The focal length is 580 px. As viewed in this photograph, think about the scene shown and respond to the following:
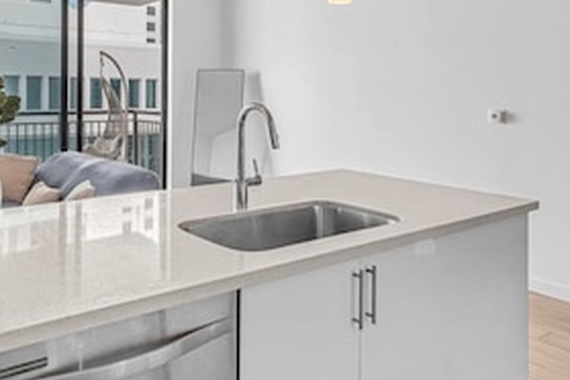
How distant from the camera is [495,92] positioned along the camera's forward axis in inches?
164

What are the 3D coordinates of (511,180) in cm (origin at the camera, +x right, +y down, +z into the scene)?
(148, -10, 419)

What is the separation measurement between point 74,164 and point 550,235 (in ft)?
10.9

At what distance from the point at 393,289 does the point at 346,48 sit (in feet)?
11.6

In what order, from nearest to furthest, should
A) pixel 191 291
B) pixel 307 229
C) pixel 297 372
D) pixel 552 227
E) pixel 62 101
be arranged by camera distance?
1. pixel 191 291
2. pixel 297 372
3. pixel 307 229
4. pixel 552 227
5. pixel 62 101

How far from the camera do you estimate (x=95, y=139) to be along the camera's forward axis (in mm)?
5567

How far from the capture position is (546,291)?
13.7ft

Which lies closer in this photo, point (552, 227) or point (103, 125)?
point (552, 227)

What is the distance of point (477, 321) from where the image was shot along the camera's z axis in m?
2.22

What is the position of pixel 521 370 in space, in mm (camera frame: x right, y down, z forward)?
(872, 659, 2519)

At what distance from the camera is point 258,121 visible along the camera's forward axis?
228 inches

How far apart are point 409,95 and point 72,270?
3.74 meters

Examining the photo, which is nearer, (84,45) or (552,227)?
(552,227)

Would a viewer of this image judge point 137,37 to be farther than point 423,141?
Yes

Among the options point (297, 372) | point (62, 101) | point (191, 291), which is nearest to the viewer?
point (191, 291)

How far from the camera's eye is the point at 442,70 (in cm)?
441

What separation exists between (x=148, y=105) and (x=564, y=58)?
3.93 metres

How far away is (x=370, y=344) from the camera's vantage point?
182 cm

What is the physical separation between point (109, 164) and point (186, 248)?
268cm

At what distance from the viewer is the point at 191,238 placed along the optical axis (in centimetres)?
169

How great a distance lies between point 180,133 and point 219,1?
5.09 feet

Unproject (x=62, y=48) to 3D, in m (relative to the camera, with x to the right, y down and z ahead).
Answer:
(-2.12, -1.33, 5.08)

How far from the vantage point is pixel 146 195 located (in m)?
2.28
